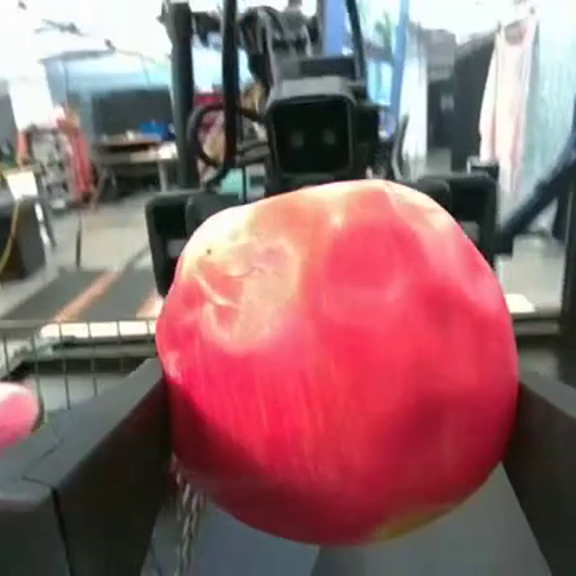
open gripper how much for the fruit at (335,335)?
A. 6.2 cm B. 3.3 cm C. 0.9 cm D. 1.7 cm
A. 6.2 cm
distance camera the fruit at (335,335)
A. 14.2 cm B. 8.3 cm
B. 8.3 cm
